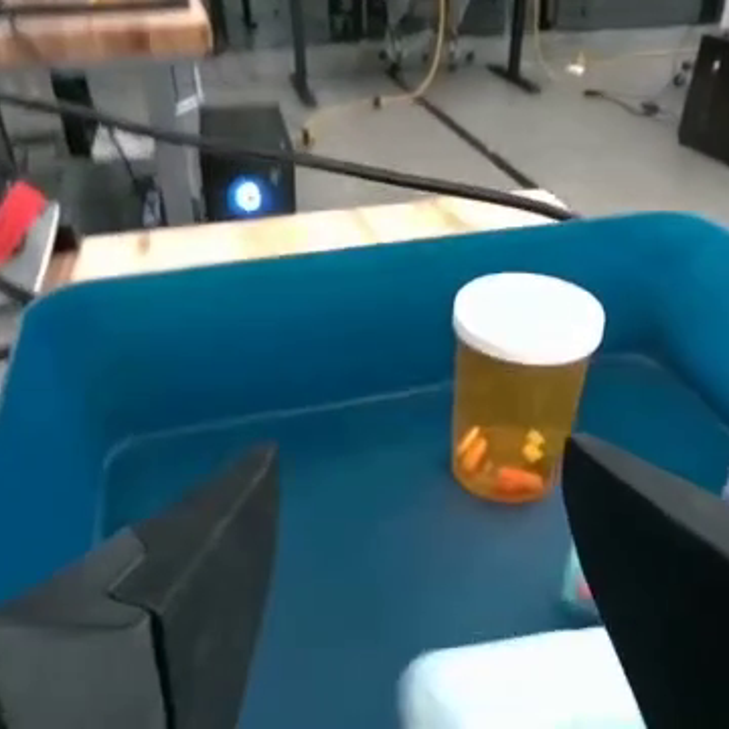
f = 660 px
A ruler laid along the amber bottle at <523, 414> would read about 77 millimeters.
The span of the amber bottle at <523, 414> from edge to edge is 39 millimeters.
